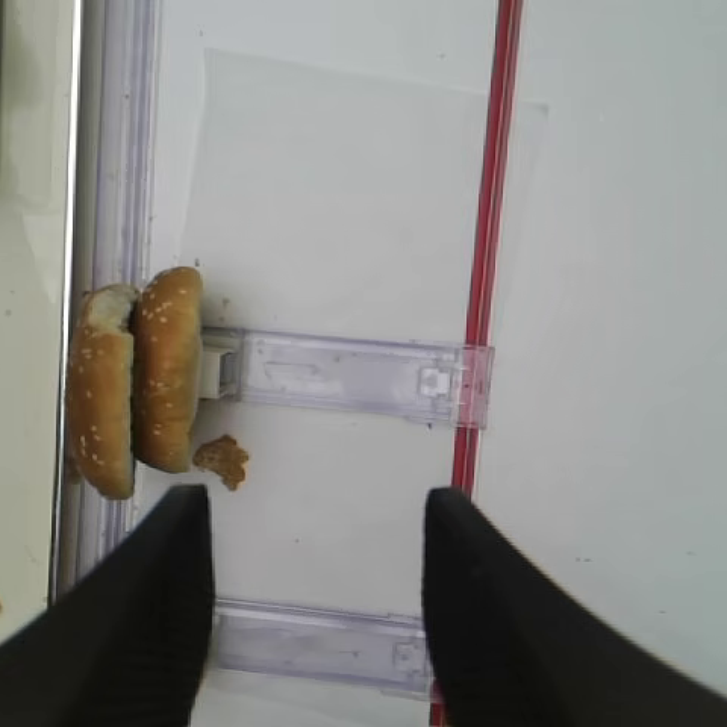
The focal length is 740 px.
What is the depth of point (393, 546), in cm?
35.2
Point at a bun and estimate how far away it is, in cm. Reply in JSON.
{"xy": [168, 309], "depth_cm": 27.4}
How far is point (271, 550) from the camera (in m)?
0.356
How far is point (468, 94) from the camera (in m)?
0.332
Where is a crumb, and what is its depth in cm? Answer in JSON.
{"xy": [221, 458], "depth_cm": 35.2}
